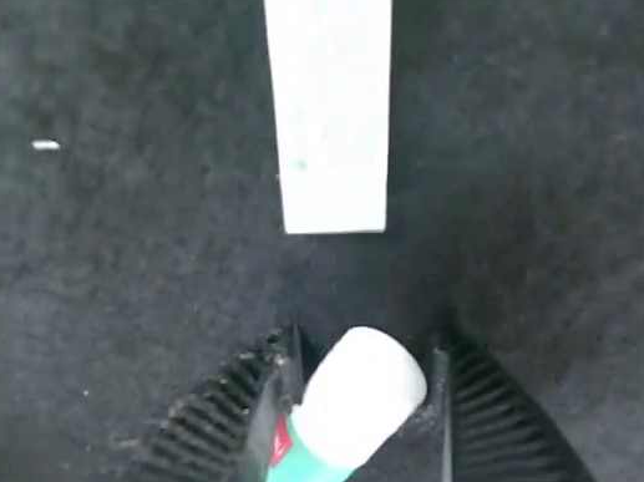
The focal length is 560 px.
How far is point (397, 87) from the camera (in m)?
0.09
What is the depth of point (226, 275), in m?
0.12
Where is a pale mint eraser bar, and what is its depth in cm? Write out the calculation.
Pixel: (329, 21)
Edge pixels: (274, 104), (388, 104)
Span in pixels = 388 − 274 = 114 px
Physical span ≈ 1.9 cm
Depth = focal length × physical span ÷ span in pixels = 560 × 1.9 ÷ 114 = 9.3 cm
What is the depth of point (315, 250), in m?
0.11
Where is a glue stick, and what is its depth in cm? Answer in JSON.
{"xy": [365, 389], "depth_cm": 11.9}
